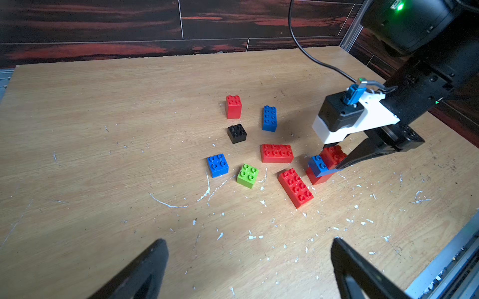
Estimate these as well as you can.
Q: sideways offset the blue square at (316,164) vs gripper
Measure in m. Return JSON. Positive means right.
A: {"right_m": 0.127}
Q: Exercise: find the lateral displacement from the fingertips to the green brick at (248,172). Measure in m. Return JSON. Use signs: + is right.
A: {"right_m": 0.008}
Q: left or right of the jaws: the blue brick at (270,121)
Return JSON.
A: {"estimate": "right"}
